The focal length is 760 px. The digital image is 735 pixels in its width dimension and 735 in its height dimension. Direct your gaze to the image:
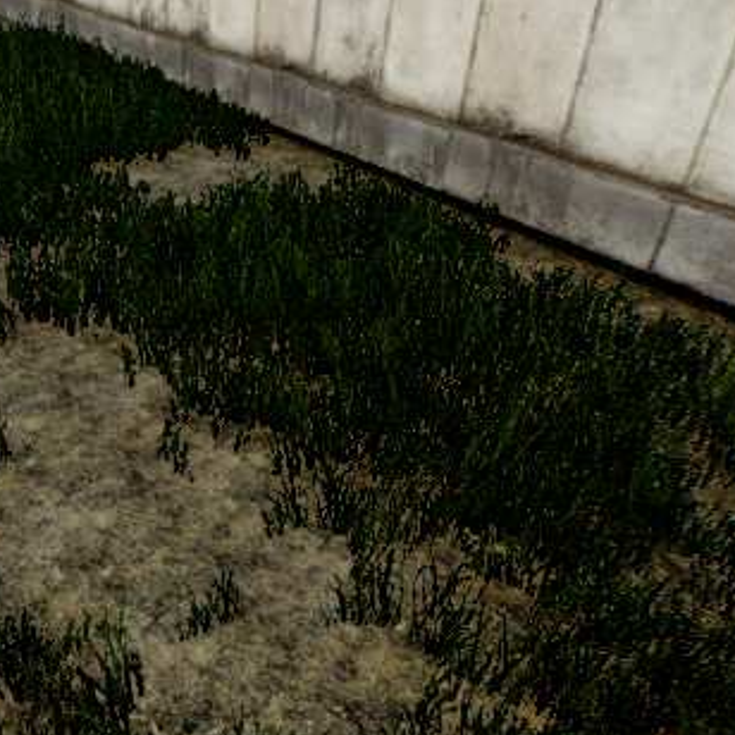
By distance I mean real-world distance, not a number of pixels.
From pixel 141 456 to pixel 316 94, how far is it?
263 inches

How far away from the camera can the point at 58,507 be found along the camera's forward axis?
3808mm

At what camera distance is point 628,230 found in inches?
283

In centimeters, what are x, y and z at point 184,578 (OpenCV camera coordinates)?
(-89, 102, 353)

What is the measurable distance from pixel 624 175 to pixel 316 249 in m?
2.76

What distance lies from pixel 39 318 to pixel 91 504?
213 cm

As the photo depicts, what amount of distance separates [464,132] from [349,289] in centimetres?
287

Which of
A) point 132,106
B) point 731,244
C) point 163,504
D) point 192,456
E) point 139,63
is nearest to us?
point 163,504

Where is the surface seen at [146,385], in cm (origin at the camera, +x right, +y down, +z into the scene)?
(-149, 12, 492)

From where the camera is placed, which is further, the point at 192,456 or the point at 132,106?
the point at 132,106

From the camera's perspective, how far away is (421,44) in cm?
837

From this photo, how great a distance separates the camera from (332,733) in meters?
2.98

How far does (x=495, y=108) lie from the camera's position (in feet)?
25.9

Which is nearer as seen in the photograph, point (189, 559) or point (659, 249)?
point (189, 559)

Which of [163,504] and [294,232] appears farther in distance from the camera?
[294,232]

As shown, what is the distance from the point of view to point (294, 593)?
3.58 meters

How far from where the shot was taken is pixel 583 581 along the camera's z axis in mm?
3604

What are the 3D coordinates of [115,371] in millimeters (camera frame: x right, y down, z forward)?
(-1737, 26, 5026)

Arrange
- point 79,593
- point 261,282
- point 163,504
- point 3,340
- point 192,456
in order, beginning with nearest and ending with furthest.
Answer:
point 79,593
point 163,504
point 192,456
point 3,340
point 261,282

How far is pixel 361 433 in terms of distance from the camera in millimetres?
4794

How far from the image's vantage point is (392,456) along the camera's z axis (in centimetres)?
460

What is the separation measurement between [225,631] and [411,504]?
1315mm

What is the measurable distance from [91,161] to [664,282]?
6.21m
